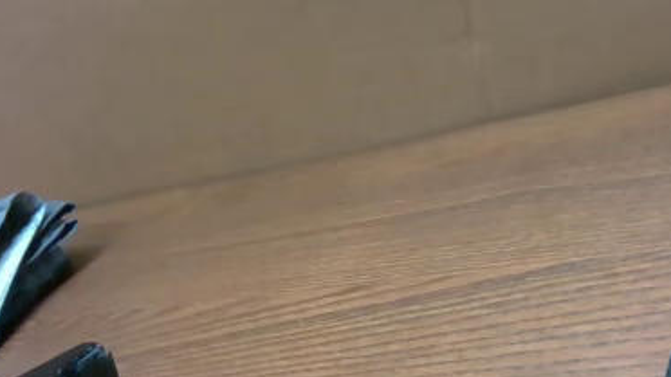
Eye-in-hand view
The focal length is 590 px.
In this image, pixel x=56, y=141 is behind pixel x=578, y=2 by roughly 12.5 in.
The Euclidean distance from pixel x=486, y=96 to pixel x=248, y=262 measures 11.7 in.
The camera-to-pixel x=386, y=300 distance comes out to 16.8 in.
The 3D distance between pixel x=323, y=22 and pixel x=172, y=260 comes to 11.6 in.
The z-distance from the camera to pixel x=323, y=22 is 24.0 in.
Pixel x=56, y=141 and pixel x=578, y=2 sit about 27.5 in from each other.
